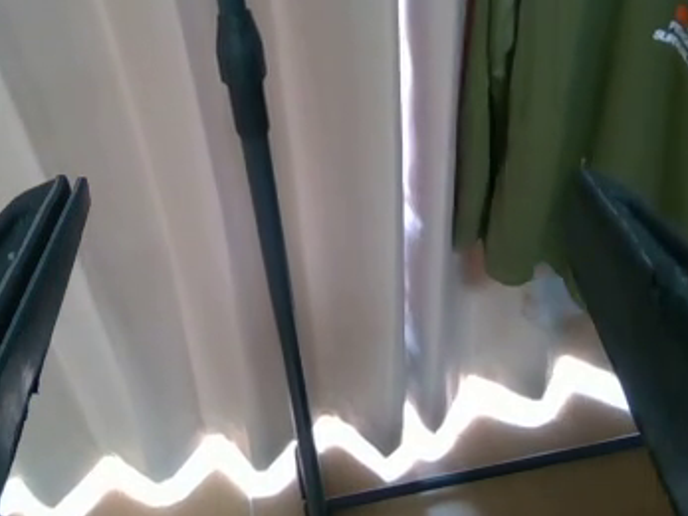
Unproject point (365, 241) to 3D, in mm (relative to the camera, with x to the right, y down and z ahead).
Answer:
(24, -23, 851)

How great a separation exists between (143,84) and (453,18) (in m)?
0.327

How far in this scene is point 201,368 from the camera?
102.6cm

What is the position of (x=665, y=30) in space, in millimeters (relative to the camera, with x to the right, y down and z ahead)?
(262, -188, 561)

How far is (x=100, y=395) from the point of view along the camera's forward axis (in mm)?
990

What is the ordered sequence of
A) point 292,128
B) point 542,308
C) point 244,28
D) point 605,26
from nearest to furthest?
point 244,28 → point 605,26 → point 292,128 → point 542,308

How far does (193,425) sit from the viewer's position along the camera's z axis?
1.102 meters

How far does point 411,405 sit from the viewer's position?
44.33 inches

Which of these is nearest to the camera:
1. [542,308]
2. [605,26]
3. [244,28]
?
[244,28]

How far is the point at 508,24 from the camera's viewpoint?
671 millimetres

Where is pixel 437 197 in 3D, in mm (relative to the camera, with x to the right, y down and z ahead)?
(108, -74, 801)

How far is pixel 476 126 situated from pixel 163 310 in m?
0.489

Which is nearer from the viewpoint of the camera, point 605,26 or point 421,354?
point 605,26

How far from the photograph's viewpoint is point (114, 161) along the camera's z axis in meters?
0.724

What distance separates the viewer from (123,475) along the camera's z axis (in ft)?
3.735

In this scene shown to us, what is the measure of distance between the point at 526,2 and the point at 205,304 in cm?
56.1

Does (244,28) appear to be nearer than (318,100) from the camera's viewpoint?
Yes

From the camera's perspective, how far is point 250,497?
1116 millimetres

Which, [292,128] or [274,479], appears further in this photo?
[274,479]

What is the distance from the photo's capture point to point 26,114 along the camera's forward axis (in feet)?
2.049

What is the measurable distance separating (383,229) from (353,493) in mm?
507

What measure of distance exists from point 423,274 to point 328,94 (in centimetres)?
29.9

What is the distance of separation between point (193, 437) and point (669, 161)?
84.3 centimetres
